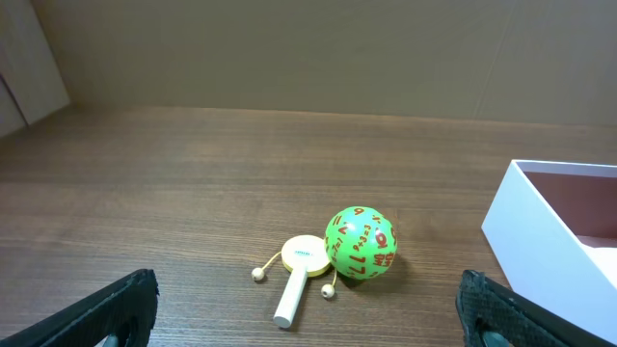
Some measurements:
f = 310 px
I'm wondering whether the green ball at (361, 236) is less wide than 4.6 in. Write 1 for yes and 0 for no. 1
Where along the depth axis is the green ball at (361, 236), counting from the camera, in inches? The picture puts the green ball at (361, 236) at a depth of 10.3 in.
